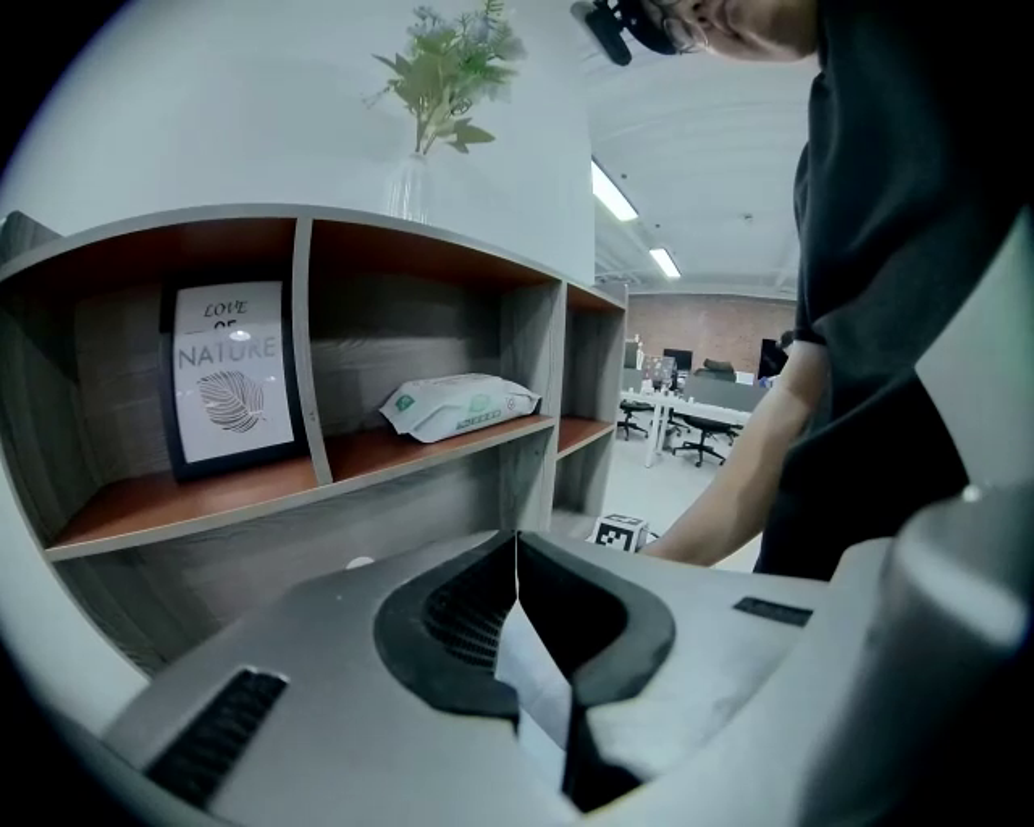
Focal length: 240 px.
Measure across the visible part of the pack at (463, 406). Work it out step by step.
True size ≈ 21.8 cm
Edge pixels: (385, 416), (539, 397)
Size in pixels = √((539 − 385)² + (416 − 397)²) = 155 px
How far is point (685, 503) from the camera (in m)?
1.795
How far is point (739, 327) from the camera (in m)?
3.449
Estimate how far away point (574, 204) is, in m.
0.508
